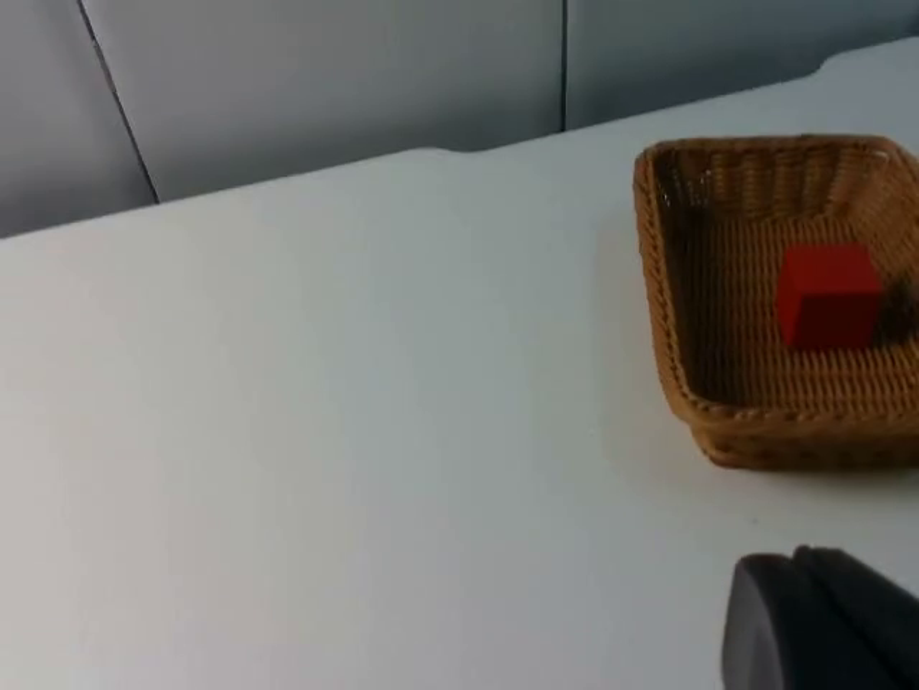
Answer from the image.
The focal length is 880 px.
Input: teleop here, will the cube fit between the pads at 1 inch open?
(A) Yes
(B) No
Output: B
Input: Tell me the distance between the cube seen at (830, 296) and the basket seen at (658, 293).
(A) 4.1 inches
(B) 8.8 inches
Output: A
